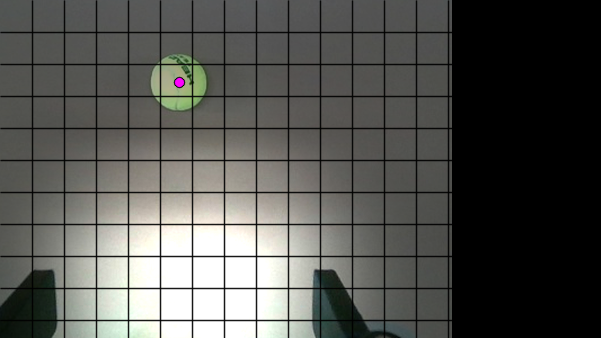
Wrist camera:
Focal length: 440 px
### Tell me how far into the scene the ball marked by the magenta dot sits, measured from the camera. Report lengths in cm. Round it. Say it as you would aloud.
fifty centimetres

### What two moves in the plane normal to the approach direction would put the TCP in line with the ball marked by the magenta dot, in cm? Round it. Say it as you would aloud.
three centimetres to the left, seven centimetres up

